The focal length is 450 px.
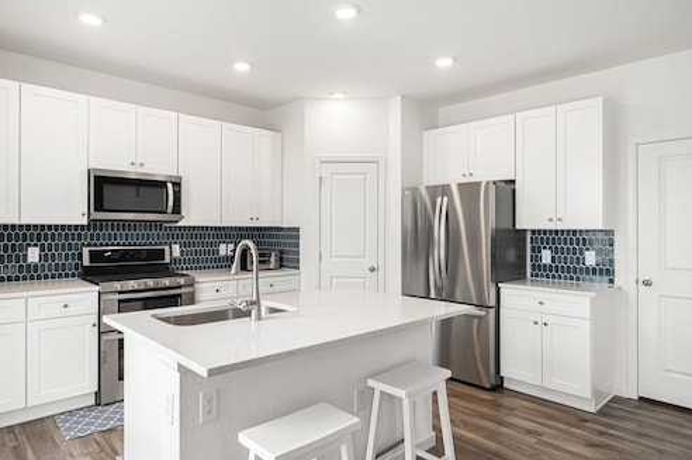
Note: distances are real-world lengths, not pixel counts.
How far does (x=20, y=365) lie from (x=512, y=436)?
3.31 meters

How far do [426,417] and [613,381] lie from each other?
203 centimetres

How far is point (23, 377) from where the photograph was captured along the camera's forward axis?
9.66ft

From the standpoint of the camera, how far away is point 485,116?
185 inches

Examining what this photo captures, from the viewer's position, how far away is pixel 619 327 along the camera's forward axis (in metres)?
3.92

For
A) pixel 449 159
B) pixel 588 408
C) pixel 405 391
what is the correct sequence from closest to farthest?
1. pixel 405 391
2. pixel 588 408
3. pixel 449 159

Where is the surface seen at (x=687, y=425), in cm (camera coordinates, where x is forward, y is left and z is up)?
(335, -235, -135)

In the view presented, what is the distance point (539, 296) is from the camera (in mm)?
3825

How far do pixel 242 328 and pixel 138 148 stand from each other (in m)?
2.43

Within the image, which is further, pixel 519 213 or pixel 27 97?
pixel 519 213

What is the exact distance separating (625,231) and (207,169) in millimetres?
3672

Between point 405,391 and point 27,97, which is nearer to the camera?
point 405,391

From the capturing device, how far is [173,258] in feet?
14.3

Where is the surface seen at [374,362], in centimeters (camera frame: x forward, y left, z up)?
(251, -15, -72)

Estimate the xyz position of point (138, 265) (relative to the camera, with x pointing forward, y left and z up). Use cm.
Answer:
(404, 190, -32)

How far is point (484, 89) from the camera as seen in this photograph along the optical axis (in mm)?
4403

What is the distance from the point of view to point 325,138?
4693 mm

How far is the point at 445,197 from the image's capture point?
13.9 ft

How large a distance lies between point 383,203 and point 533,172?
56.1 inches

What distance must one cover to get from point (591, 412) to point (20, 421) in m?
4.09

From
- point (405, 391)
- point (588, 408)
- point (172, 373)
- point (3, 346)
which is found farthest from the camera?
point (588, 408)

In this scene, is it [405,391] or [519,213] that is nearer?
[405,391]

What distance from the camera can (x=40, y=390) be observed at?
3.02m
